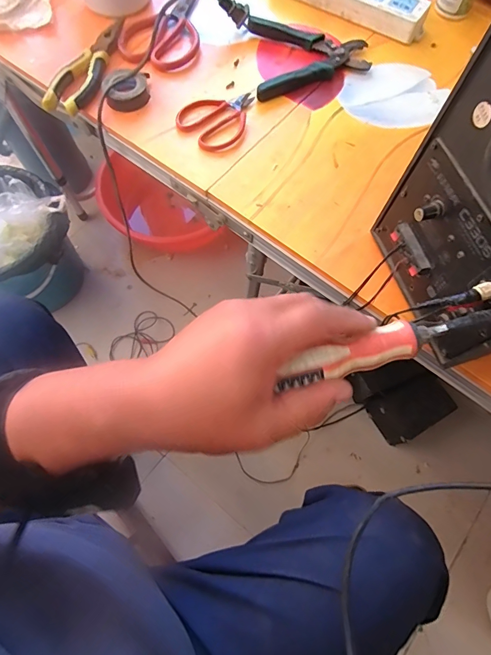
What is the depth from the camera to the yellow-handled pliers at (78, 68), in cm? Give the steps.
Edge pixels: (121, 19), (51, 112)
Real span across the view ≈ 15.1 cm
Span in the image = √((121 - 51)² + (112 - 19)²) = 116 px
Focal length ≈ 370 px
Distance from the camera = focal length × real span / span in the image = 370 × 15.1 / 116 = 48.2 cm
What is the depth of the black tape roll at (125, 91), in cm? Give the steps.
Edge pixels: (101, 90), (149, 90)
Real span across the view ≈ 6.1 cm
Span in the image = 149 - 101 = 48 px
Distance from the camera = focal length × real span / span in the image = 370 × 6.1 / 48 = 47.0 cm
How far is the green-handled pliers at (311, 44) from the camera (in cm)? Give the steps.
Edge pixels: (248, 16), (371, 65)
Real span across the view ≈ 17.6 cm
Span in the image = √((371 - 248)² + (65 - 16)²) = 132 px
Distance from the camera = focal length × real span / span in the image = 370 × 17.6 / 132 = 49.3 cm
